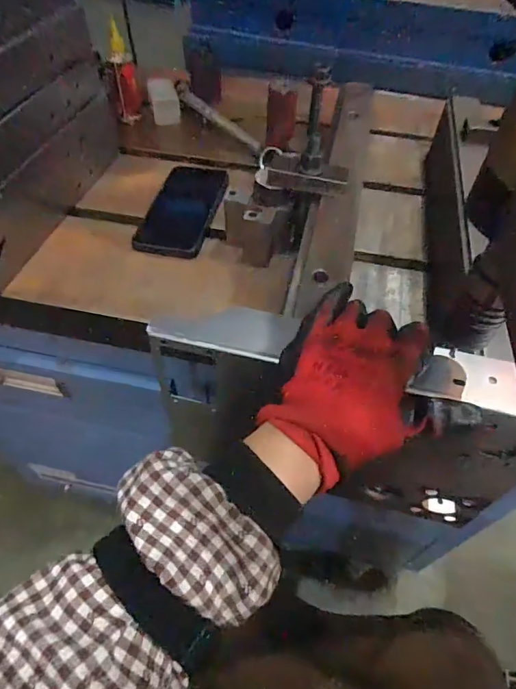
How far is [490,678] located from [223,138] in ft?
2.610

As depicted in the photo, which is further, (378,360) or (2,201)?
(2,201)

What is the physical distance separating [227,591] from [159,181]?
1.709ft

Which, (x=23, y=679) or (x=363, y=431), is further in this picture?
(x=363, y=431)

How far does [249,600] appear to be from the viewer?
0.219m

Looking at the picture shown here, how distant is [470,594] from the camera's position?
0.995 meters

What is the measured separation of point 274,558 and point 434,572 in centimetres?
97.2

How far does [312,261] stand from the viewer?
38.4cm

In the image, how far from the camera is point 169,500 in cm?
22.6

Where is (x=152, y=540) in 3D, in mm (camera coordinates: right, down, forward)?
(-52, 97, 217)

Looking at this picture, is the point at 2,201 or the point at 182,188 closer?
the point at 2,201

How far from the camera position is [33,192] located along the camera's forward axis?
0.472 metres

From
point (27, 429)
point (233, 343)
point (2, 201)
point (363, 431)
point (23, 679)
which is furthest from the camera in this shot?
point (27, 429)

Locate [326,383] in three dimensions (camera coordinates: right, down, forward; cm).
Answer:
(4.3, 2.5, 27.9)

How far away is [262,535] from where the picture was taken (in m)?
0.223

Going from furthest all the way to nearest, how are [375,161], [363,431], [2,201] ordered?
[375,161] → [2,201] → [363,431]

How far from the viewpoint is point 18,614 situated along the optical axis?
20.2 centimetres

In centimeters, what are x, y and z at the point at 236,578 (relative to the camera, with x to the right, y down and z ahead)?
(-1.1, 11.9, 22.4)

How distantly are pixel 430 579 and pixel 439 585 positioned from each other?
23mm

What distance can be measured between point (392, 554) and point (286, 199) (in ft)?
2.850

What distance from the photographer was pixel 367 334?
297mm

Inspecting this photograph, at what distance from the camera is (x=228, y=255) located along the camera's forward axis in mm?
501

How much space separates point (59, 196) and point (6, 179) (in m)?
0.095
